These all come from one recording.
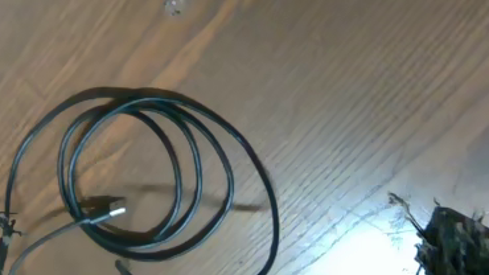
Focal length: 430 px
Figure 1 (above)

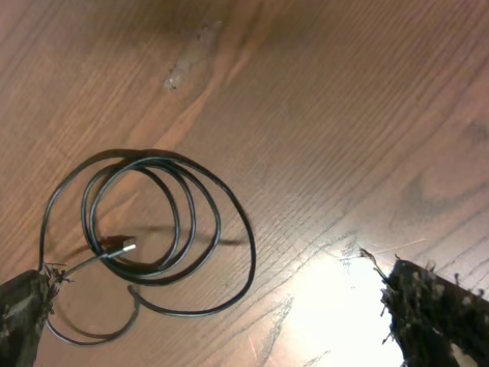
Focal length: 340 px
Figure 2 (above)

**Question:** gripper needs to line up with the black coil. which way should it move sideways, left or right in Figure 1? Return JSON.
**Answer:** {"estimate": "left"}

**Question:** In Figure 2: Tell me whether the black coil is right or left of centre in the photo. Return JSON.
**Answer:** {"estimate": "left"}

